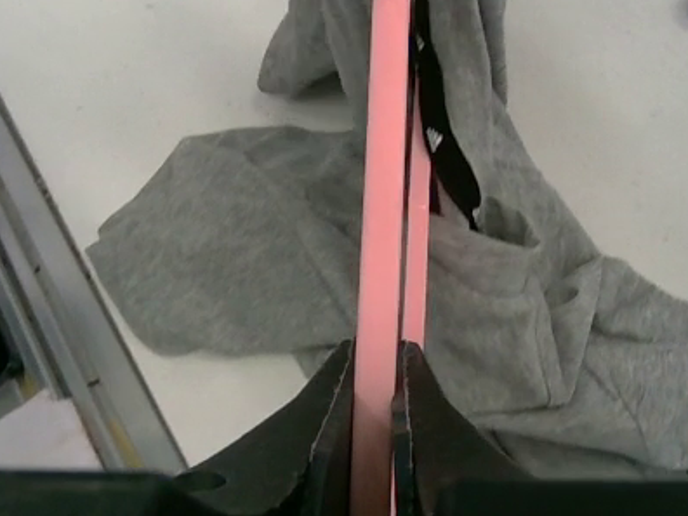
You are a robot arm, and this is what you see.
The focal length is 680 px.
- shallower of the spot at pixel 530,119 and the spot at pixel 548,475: The spot at pixel 548,475.
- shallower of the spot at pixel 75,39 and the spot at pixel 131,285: The spot at pixel 131,285.
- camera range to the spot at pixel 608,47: 17.5 in.
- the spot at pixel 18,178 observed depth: 20.8 in.
